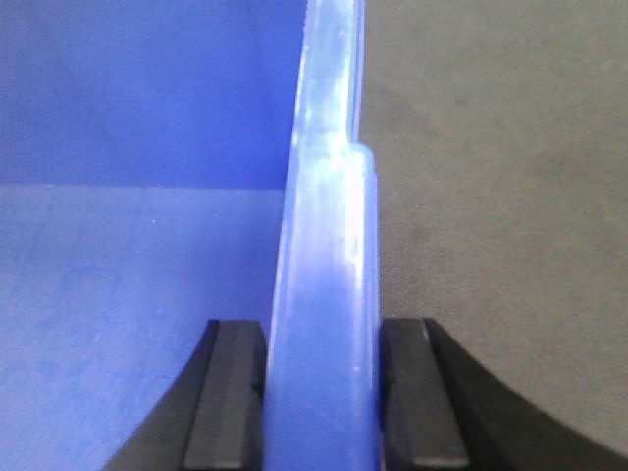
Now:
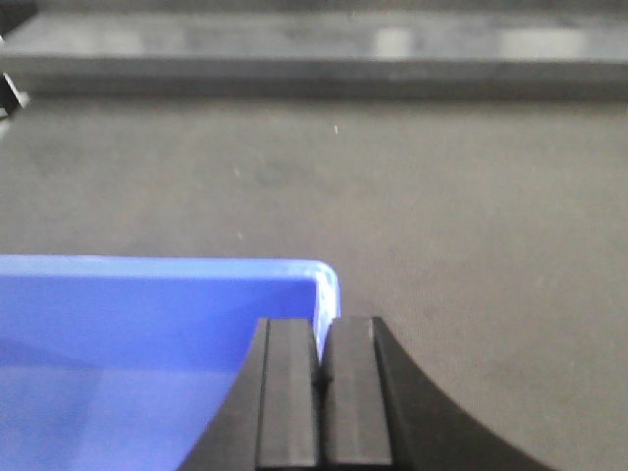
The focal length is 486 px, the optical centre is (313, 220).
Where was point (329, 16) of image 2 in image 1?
out of view
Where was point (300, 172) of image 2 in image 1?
out of view
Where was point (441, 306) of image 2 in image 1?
[478, 93]
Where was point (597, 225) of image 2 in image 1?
out of view
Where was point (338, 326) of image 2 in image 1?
on the gripper
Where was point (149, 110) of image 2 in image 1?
out of view
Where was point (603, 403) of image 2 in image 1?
out of view
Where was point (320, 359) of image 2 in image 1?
on the gripper
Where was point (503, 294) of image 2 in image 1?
[559, 79]
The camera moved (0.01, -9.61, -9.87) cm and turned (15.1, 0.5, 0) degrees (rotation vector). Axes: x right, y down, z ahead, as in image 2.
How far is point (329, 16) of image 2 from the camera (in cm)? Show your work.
Same point in image 1: out of view, so can't triangulate
Depth ≈ 94.8 cm
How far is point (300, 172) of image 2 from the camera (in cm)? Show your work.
Same point in image 1: out of view, so can't triangulate
Depth ≈ 72.7 cm
